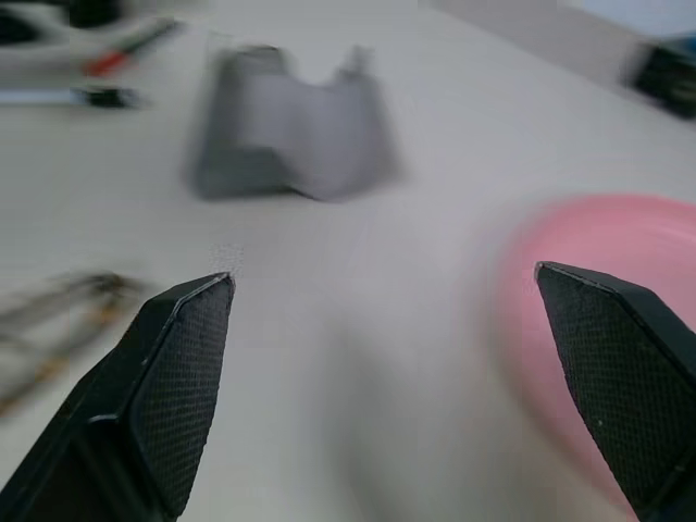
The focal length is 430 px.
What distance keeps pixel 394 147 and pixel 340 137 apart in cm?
3.9

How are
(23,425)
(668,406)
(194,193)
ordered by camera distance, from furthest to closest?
(194,193) → (23,425) → (668,406)

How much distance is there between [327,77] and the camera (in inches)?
14.43

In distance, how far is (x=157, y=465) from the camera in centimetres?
6.2

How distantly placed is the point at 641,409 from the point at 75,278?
0.220 metres

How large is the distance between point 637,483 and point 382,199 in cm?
20.9

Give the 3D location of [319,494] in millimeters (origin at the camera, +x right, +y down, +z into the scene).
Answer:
(-8, 79, 145)

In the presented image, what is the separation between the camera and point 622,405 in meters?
0.071

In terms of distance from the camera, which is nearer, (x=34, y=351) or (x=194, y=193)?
(x=34, y=351)

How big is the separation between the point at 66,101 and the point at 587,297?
14.21 inches

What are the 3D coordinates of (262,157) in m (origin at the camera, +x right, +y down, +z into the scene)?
(-0.043, -0.055, 0.230)

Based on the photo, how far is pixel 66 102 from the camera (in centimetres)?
31.1

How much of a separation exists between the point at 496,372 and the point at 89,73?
370 mm

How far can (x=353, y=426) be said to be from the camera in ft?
0.539

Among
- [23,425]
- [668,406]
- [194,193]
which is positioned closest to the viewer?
[668,406]

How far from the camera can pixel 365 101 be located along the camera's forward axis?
343 millimetres

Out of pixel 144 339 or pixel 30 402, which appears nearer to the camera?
pixel 144 339

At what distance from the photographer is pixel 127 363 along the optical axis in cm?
6.2

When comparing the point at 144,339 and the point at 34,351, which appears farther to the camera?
the point at 34,351

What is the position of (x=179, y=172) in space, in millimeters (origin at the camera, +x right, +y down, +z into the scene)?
(-101, -55, 266)

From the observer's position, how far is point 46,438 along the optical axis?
0.054 meters

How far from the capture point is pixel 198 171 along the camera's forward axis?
10.54 inches

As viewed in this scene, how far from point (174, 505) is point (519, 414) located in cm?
13.6
